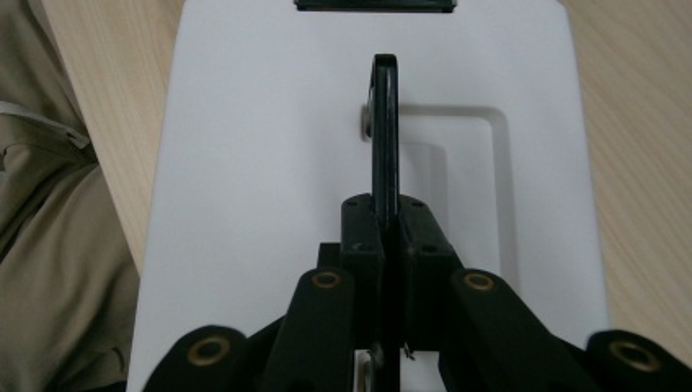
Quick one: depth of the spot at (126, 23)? 0.245 metres
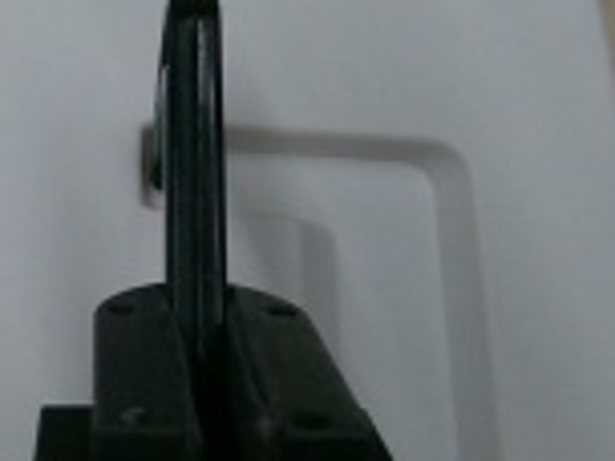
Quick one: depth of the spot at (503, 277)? 0.164 metres
